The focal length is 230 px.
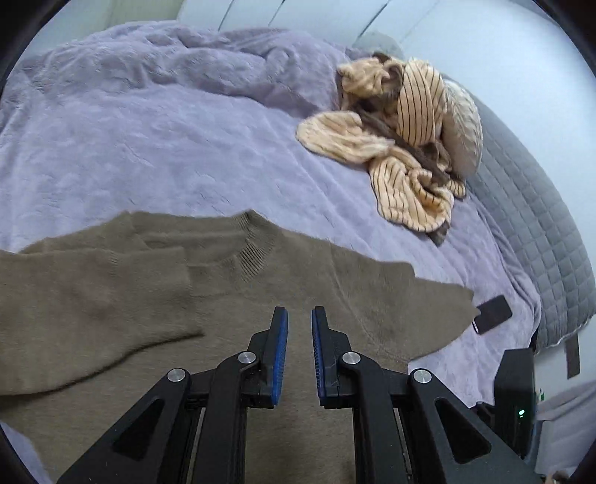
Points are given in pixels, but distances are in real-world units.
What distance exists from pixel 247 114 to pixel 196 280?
0.36 m

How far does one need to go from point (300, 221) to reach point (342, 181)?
0.546ft

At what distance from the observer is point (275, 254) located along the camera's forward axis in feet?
0.80

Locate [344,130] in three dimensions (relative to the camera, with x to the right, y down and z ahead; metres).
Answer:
(0.112, -0.305, 0.506)

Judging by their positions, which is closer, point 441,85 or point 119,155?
point 119,155

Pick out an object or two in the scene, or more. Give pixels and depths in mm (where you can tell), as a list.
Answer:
- dark phone (492, 315): 422 mm
- grey quilted headboard (540, 231)
- ribbed collar (253, 253): 232 mm
- crumpled beige striped garment (406, 149): 515 mm

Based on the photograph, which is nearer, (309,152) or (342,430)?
(342,430)

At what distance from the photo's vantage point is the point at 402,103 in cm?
44.1

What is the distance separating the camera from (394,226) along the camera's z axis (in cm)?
40.4

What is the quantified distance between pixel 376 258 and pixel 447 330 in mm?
191

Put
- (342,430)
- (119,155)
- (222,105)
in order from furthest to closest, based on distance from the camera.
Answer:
1. (222,105)
2. (119,155)
3. (342,430)

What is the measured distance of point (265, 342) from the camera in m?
0.08

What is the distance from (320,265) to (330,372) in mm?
200

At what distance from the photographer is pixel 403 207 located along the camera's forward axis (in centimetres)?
42.8

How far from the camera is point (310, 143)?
1.414 feet

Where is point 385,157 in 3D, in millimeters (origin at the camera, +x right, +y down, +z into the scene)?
(207, -230, 488)

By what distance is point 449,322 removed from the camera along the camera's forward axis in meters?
0.34

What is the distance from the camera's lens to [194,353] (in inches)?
6.16
